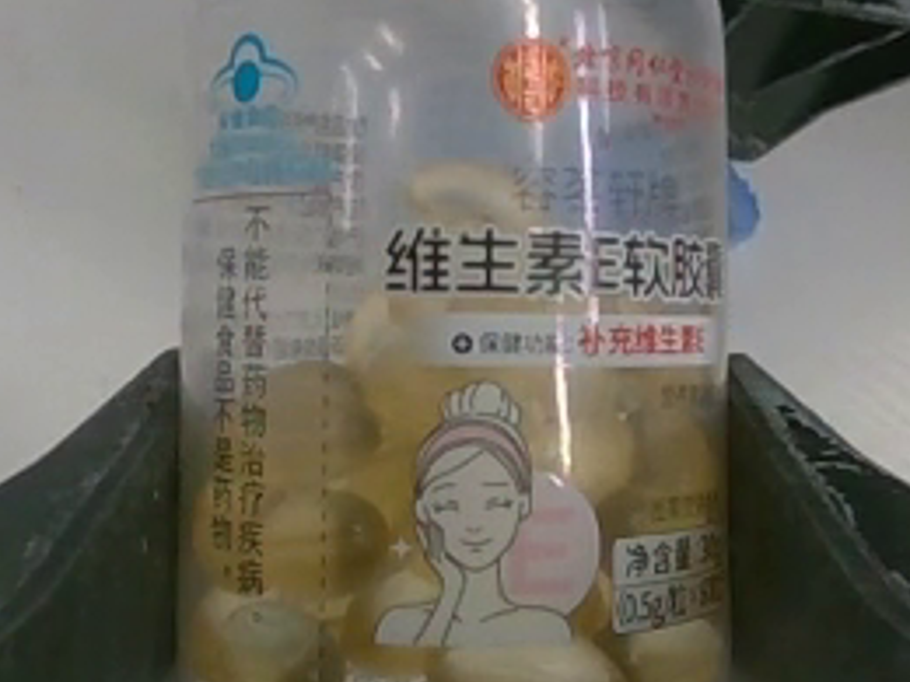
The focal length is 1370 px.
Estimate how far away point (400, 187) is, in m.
0.111
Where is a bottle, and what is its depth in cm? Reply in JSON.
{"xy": [453, 456], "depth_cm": 10.6}
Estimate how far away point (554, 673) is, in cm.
10.5
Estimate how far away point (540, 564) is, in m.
0.106
